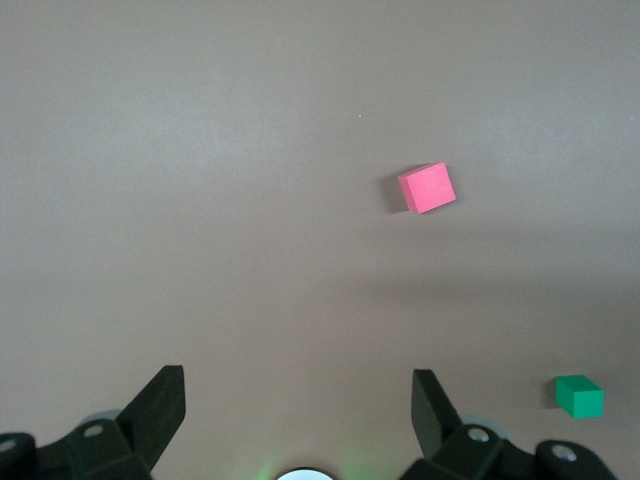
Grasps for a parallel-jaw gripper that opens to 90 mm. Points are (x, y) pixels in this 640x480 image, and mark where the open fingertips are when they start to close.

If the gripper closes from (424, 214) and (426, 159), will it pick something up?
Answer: Yes

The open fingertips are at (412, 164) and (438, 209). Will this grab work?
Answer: Yes

